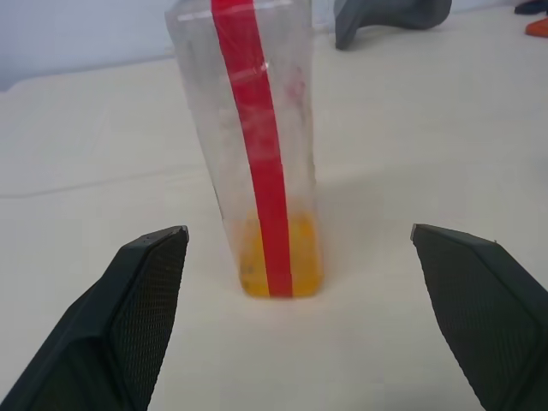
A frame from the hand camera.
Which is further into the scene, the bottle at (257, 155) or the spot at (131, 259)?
The bottle at (257, 155)
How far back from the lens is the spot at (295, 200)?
About 5.9 inches
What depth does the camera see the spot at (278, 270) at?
About 6.6 inches
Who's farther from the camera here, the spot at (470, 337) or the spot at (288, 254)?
The spot at (288, 254)
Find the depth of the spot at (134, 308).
About 2.6 inches
